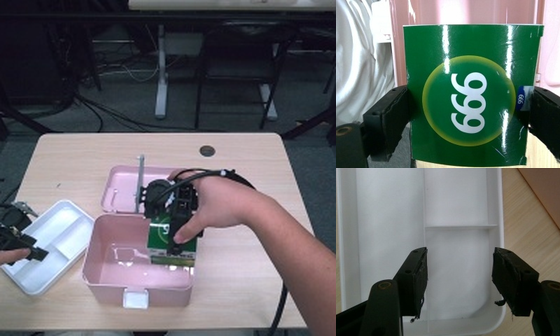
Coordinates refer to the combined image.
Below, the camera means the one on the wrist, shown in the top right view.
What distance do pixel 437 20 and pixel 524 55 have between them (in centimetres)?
23.5

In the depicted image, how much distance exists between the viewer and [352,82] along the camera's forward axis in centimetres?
30.8

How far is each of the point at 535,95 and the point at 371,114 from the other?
81 mm

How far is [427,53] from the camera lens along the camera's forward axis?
81 millimetres

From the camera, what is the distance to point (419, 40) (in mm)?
81

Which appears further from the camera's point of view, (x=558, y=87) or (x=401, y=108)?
(x=558, y=87)

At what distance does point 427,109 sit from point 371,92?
0.312 meters

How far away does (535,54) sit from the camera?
0.251 feet

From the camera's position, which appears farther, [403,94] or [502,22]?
[502,22]

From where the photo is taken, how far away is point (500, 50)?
7.5 cm

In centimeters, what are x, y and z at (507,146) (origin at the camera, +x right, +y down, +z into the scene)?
(3.5, 3.7, 8.7)

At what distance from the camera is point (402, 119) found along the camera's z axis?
0.274 ft

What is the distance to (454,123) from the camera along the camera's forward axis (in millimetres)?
87

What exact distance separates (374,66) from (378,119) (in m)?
0.295

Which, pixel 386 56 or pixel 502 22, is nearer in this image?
pixel 502 22

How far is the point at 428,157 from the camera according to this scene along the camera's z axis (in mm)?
94

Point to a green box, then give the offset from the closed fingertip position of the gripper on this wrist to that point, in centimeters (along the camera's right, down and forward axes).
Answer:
[468,94], offset (-0.2, -0.1, -3.0)

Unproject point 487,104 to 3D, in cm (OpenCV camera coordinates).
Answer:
(2.1, 1.1, 8.2)
